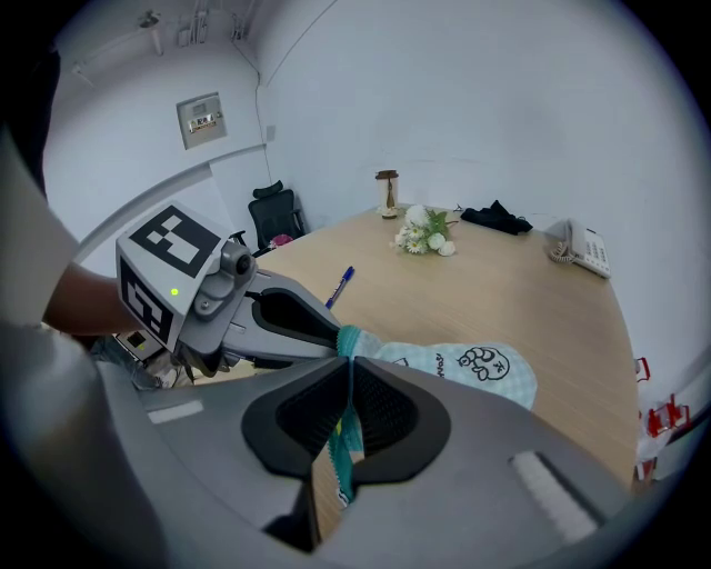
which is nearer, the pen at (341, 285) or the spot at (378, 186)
That would be the pen at (341, 285).

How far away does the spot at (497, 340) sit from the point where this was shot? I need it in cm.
The spot at (497, 340) sits about 19.6 centimeters away.

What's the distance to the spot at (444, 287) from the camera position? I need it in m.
Approximately 0.304 meters.

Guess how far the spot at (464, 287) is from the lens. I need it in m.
Somewhere near 0.294 meters.

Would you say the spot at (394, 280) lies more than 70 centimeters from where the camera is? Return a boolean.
False

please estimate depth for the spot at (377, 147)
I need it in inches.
Maybe 30.1 inches.

